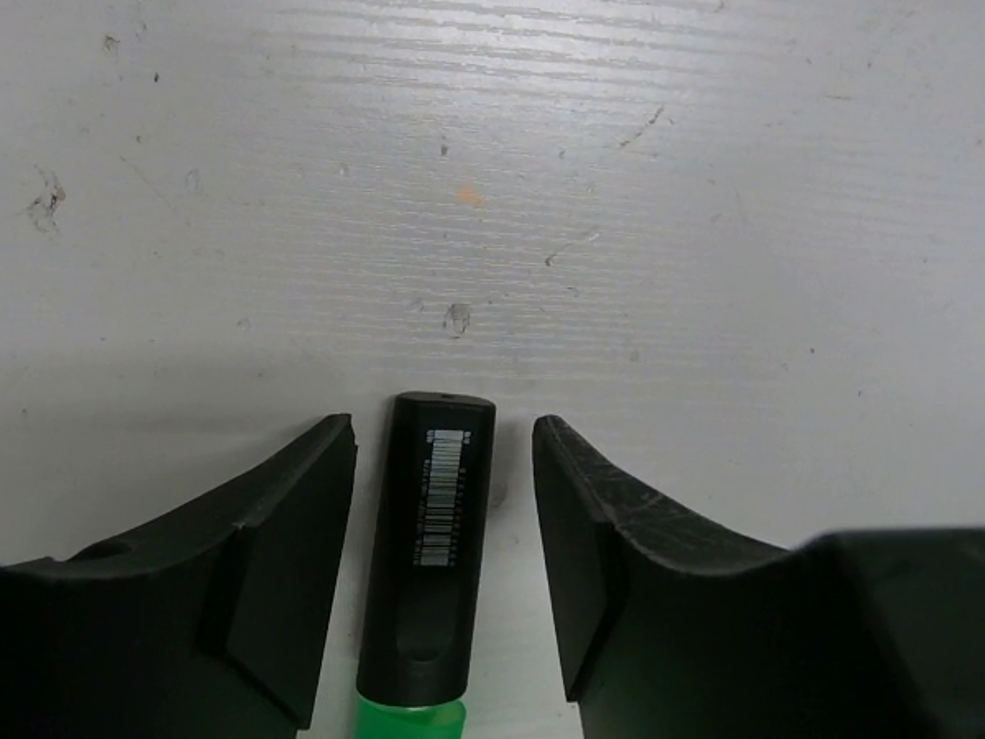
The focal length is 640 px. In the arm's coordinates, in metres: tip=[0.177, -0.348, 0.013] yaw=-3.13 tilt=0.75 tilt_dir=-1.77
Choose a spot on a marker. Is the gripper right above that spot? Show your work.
Marker: at (414, 665)
Spot straight below the gripper: (439, 424)
Gap right in the image ≈ -0.009 m
Gap up in the image ≈ -0.054 m
Image right, in the arm's axes = (cos(yaw), sin(yaw)) = (cos(-3.13), sin(-3.13)) = (-1.000, -0.012)
Image up, in the arm's axes = (-sin(yaw), cos(yaw)) = (0.012, -1.000)
Move = gap right · image right + gap up · image up = -0.009 · (-1.000, -0.012) + (-0.054) · (0.012, -1.000) = (0.008, 0.054) m
Target = tip + move = (0.177, -0.348) + (0.008, 0.054) = (0.185, -0.294) m
Length of the move = √(0.008² + 0.054²) = 0.055 m
Lined up (within 0.02 m)? 0.055 ≥ 0.02, so no
